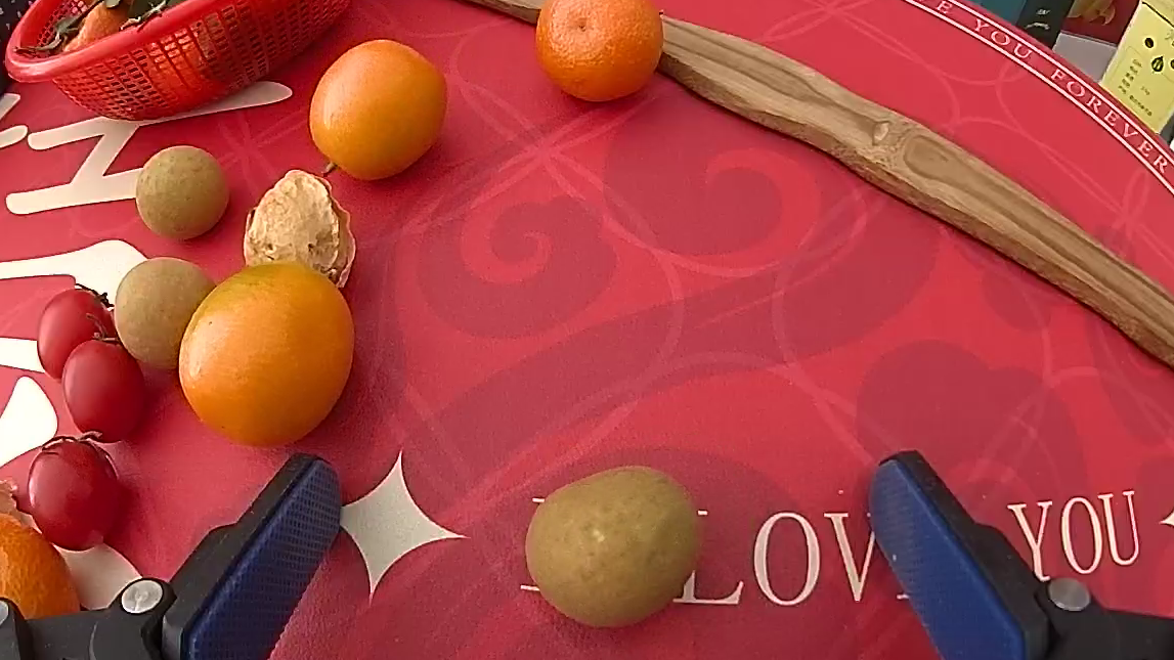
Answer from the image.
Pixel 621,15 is 3 cm above the table.
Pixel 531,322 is 0 cm above the table.
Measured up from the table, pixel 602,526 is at 2 cm.
